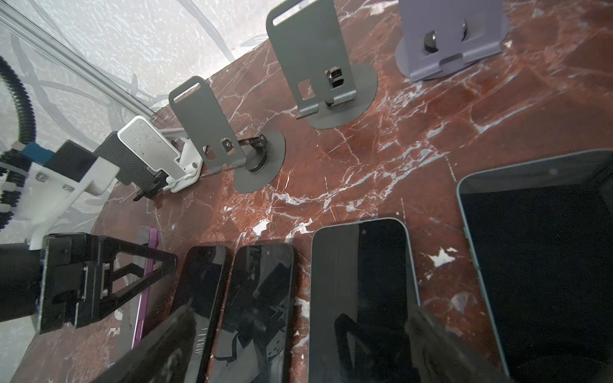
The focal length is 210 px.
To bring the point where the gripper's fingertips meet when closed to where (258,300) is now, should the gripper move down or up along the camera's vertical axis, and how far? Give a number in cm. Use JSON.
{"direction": "down", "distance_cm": 3.4}

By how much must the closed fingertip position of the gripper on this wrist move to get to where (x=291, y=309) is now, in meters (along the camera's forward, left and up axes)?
(0.072, 0.004, -0.033)

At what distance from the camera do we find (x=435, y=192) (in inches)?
5.89

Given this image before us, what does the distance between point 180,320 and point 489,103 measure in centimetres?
22.4

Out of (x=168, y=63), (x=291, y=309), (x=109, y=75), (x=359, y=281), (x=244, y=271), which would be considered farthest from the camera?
(x=109, y=75)

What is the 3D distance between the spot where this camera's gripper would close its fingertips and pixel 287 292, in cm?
8.0

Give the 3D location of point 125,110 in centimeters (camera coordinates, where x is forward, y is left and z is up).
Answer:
(67.4, 53.9, 24.2)

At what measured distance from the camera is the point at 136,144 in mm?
308

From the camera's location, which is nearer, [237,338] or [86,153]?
[237,338]

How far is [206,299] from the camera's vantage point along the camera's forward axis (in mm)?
212

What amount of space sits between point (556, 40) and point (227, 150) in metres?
0.268

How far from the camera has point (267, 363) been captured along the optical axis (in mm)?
156

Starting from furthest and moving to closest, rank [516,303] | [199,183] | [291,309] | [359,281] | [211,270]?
[199,183] > [211,270] > [291,309] > [359,281] > [516,303]

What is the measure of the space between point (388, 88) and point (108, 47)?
69.5 cm

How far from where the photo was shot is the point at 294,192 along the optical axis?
0.220m

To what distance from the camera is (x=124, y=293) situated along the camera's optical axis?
0.197 meters

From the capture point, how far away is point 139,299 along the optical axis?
0.263 meters

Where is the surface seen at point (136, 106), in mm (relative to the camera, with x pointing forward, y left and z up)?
(677, 507, 254)

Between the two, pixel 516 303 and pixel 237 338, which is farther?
pixel 237 338

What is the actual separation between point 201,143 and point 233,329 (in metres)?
0.170

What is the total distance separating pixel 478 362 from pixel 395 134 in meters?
0.157

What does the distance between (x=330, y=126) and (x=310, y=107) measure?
0.105 feet

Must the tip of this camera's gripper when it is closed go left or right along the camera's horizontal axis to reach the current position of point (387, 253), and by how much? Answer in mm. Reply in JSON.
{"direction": "right", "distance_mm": 59}

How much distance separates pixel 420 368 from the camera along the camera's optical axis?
0.084m

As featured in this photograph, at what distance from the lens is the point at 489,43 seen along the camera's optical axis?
6.20 inches

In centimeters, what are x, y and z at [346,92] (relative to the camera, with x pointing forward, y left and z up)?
(19.4, -4.3, 8.4)

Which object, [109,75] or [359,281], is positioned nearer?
[359,281]
